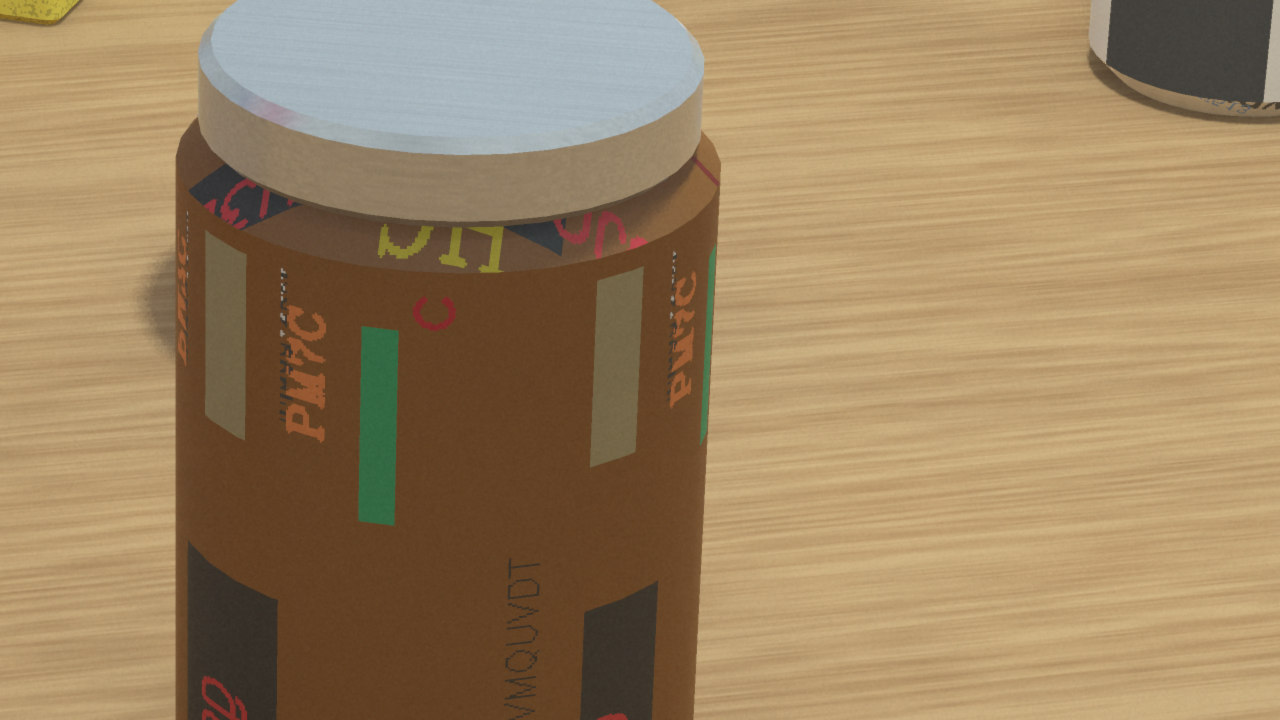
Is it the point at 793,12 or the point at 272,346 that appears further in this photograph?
the point at 793,12

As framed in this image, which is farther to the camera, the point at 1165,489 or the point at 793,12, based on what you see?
the point at 793,12

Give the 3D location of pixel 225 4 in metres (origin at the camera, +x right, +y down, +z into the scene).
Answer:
(-0.096, -0.083, 1.192)

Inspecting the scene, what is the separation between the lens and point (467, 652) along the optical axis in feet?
2.64

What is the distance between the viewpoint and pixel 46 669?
2.966 ft

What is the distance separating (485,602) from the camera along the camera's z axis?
80.0 cm

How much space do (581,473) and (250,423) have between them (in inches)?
2.06

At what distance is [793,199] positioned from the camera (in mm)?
1103

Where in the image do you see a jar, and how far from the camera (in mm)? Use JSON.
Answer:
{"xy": [443, 362], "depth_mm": 781}

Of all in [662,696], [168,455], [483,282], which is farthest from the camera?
[168,455]

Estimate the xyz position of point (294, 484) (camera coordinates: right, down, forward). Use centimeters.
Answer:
(-5.4, 1.9, 79.7)

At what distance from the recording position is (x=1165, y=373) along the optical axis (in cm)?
103.2

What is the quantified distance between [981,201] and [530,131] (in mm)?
344

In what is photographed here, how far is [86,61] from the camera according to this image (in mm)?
1157

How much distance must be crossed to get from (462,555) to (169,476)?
18.8 cm

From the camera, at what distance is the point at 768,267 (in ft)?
3.51

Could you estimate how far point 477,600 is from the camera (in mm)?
800

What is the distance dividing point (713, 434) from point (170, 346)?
4.44 inches
